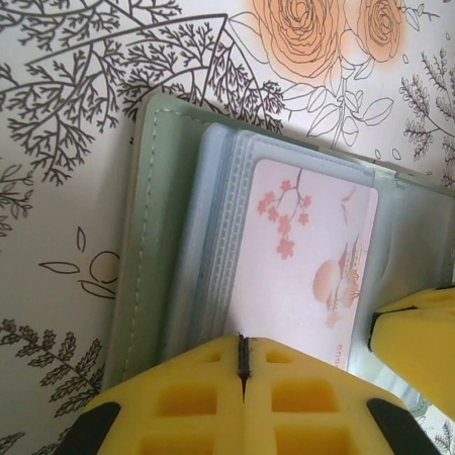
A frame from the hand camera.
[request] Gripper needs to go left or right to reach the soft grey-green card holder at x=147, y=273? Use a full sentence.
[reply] The side of the gripper that the soft grey-green card holder at x=147, y=273 is on is the left.
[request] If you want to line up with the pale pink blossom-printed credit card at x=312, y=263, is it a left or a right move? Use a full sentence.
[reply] Relative to the end effector, the pale pink blossom-printed credit card at x=312, y=263 falls on the right.
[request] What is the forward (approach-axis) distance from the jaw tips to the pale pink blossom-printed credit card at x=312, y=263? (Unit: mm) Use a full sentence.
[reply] The gripper's remaining advance to be level with the pale pink blossom-printed credit card at x=312, y=263 is 26 millimeters.
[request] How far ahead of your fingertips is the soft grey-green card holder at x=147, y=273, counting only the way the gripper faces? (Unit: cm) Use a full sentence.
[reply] The axial distance from the jaws to the soft grey-green card holder at x=147, y=273 is 0.6 centimeters.
